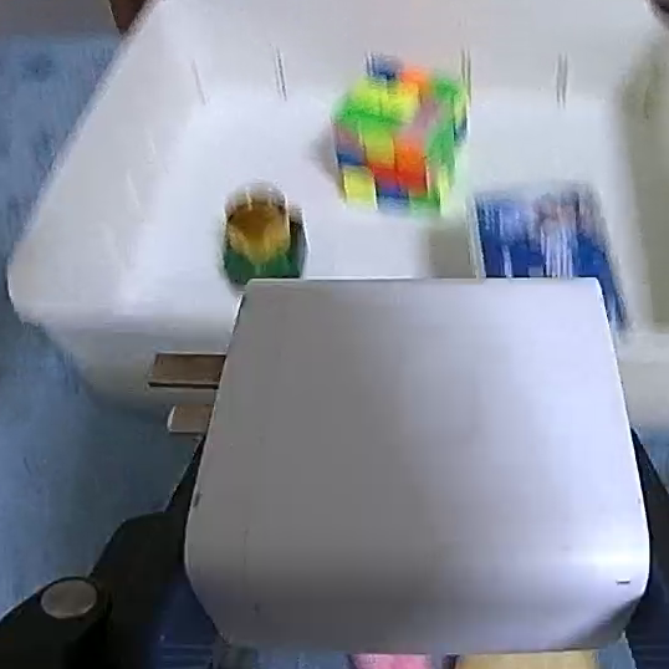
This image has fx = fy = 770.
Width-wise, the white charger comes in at 5.5 centimetres.
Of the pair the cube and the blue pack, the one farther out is the cube.
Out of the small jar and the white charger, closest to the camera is the white charger.
